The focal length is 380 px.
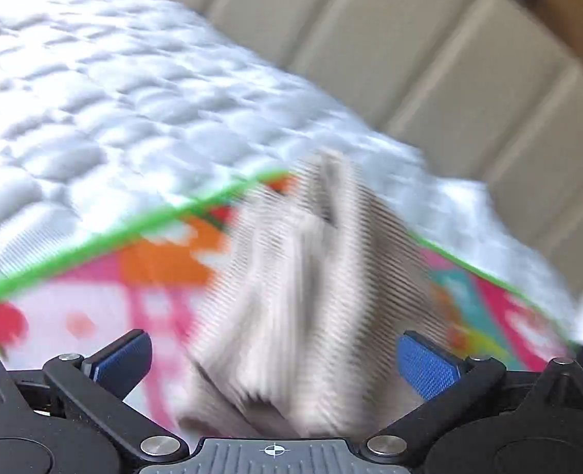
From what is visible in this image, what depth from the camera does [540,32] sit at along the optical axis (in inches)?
17.99

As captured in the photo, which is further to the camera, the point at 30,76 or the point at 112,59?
the point at 112,59

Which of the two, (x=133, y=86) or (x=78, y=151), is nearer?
(x=78, y=151)

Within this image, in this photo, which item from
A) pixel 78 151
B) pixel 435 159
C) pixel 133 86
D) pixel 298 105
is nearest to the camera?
pixel 78 151

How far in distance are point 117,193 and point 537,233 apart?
26.81 inches

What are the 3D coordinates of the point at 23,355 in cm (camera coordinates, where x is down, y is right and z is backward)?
(5.9, -13.2, -15.0)

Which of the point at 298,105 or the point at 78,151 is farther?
the point at 298,105

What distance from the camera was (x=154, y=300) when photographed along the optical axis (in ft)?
0.701

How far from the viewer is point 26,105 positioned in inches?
10.42

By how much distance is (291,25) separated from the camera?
0.568 meters

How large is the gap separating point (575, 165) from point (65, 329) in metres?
0.732

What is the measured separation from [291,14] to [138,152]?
0.413 m

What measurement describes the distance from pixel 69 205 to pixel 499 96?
60.4cm

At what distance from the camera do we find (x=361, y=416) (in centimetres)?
13.2

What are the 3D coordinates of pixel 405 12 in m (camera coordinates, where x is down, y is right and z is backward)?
(-0.348, 0.181, -0.508)

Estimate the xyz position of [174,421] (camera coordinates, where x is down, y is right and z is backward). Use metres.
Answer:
(0.093, -0.058, -0.172)

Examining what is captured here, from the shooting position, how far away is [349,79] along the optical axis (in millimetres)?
588

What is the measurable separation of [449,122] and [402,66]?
11.6 cm

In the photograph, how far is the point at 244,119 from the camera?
16.74 inches

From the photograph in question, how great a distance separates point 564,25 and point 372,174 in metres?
0.859

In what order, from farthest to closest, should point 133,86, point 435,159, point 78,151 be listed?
point 435,159
point 133,86
point 78,151

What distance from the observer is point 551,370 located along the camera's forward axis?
0.268ft

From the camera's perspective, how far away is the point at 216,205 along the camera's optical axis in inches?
11.63
